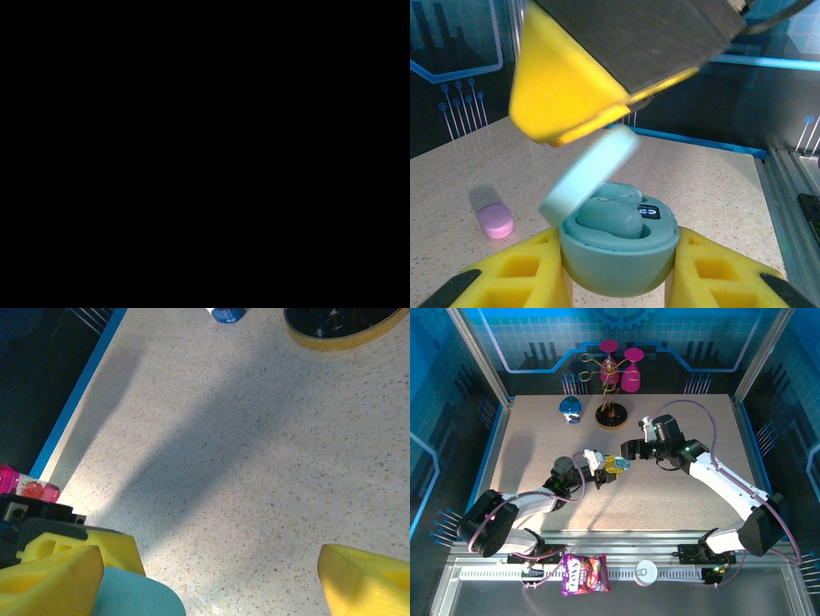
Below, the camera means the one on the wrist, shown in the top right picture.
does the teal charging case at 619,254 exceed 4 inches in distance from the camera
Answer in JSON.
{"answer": false}

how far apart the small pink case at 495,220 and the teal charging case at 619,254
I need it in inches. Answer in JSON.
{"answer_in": 13.1}

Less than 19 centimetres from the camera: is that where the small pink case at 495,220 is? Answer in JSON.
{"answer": false}

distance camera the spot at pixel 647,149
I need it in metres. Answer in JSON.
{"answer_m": 0.607}

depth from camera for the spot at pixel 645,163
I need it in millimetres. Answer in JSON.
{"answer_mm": 547}

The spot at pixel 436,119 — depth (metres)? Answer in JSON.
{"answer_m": 0.566}

